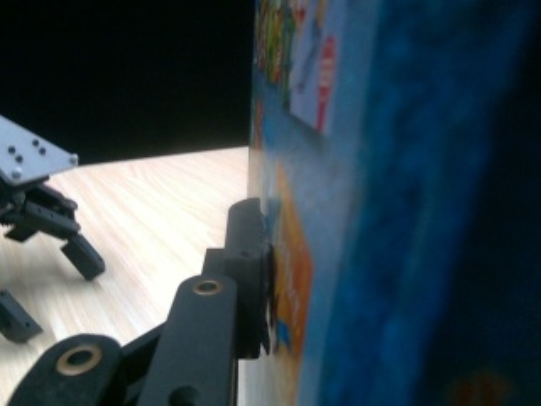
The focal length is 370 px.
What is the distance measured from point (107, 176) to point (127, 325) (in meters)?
0.316

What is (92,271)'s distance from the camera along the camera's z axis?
31.4 cm

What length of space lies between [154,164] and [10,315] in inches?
15.63

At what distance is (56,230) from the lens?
0.296m

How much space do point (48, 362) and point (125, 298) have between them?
10.54 inches

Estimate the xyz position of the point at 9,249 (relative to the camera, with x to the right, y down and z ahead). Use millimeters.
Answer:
(-258, 46, 345)

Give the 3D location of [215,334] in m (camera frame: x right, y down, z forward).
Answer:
(-0.010, 0.024, 0.066)

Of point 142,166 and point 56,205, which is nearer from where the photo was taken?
point 56,205

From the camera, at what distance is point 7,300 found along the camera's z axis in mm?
228

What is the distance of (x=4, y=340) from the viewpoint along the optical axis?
24.9 cm

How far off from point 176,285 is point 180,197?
19.4cm

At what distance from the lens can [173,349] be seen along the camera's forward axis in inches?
2.43

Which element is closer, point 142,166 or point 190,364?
point 190,364

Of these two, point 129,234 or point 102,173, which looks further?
point 102,173

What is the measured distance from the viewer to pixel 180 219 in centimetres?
44.5

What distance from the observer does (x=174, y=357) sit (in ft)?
0.197

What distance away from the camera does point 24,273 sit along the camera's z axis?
12.47 inches

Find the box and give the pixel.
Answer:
[398,170]
